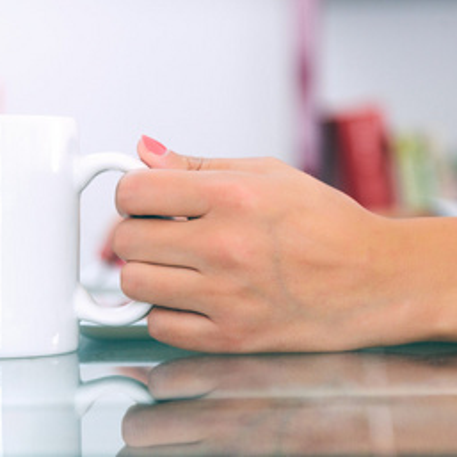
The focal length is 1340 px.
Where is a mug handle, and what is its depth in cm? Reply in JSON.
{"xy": [82, 294], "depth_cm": 55.5}
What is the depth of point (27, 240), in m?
0.536
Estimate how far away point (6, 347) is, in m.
0.536
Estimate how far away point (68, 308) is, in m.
0.549
